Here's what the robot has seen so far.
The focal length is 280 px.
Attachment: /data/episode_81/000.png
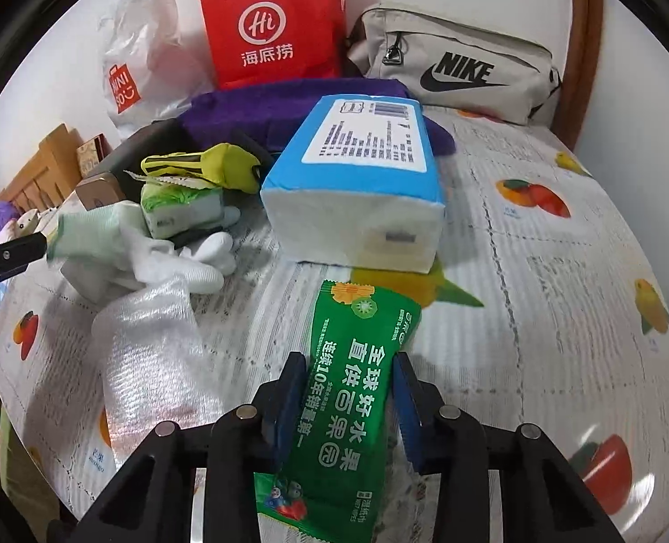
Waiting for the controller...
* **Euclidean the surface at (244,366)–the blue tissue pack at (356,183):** 102 mm
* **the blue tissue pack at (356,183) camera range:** 121 mm
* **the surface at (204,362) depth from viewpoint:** 128 mm
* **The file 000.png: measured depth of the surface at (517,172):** 231 mm
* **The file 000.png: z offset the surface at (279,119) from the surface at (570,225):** 64 mm
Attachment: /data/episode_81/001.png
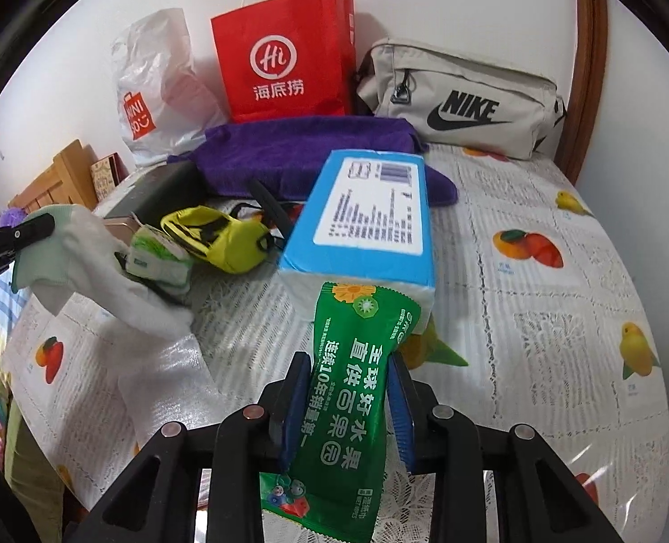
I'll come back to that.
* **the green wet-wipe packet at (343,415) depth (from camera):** 94 mm
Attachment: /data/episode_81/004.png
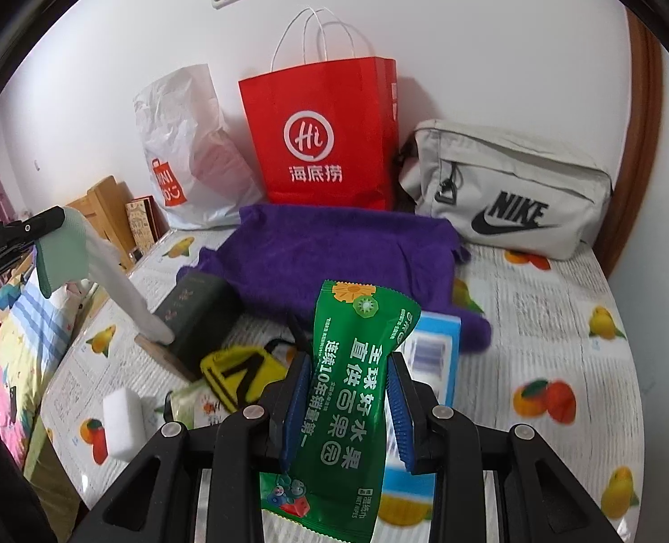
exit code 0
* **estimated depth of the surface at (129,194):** 787 mm
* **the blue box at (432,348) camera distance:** 208 mm
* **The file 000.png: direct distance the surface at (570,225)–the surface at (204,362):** 298 mm
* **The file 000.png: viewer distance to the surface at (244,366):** 126 mm
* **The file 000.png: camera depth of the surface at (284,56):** 351 mm
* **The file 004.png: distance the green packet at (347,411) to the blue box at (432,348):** 134 mm
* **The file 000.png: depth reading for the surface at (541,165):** 248 mm
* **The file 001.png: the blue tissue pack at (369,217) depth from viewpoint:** 172 mm
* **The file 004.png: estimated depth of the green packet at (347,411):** 98 mm
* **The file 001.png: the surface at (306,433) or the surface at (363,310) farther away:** The surface at (363,310)
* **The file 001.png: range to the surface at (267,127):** 428 mm
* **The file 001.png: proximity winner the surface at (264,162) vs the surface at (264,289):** The surface at (264,289)
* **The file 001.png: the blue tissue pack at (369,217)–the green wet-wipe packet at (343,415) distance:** 119 mm
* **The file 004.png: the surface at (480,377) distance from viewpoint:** 237 mm
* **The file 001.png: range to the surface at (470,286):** 200 mm
